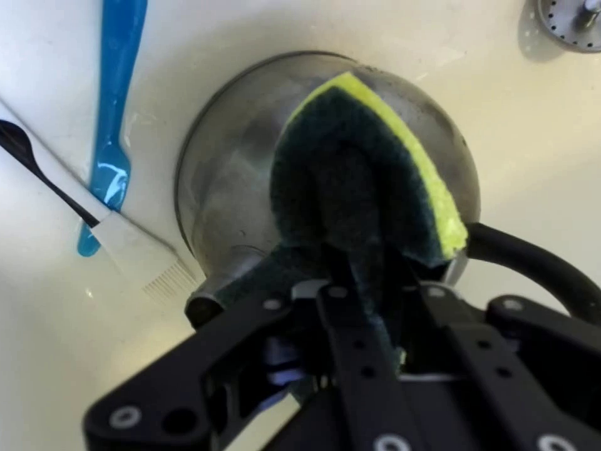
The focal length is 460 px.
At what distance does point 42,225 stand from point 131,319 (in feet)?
0.324

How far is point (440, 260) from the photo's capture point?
0.460 ft

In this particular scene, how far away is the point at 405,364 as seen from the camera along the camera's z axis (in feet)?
0.441

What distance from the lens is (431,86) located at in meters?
0.364

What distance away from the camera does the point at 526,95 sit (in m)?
0.409

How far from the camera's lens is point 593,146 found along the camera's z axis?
46.7cm

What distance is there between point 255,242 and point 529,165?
0.330m

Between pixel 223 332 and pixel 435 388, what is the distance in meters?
0.048

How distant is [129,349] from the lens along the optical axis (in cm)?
34.3

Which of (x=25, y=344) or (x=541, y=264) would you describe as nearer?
(x=541, y=264)

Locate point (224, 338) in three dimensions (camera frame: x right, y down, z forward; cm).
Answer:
(-1.8, 2.6, 10.5)

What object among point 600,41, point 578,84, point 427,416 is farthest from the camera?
point 578,84

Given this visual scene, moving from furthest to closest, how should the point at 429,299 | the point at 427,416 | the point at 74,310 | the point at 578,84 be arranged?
the point at 578,84, the point at 74,310, the point at 429,299, the point at 427,416

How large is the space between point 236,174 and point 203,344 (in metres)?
0.152

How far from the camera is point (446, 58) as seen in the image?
0.357 metres

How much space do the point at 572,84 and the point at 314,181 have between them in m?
0.382

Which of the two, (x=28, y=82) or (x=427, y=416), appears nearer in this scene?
(x=427, y=416)

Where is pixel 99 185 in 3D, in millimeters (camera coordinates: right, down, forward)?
(-127, -26, 284)

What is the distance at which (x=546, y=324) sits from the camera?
11.5 centimetres

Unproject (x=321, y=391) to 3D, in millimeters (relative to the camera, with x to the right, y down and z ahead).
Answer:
(4, 34, 94)

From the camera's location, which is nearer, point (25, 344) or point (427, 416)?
point (427, 416)

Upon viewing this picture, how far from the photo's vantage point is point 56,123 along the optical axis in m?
0.255
